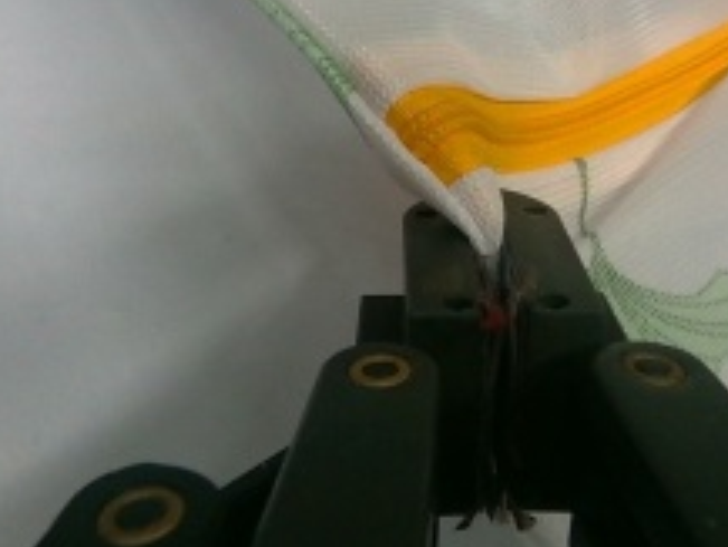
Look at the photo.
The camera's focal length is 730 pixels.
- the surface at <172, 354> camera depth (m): 0.123
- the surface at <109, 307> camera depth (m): 0.123
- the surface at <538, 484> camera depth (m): 0.079
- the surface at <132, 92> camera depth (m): 0.136
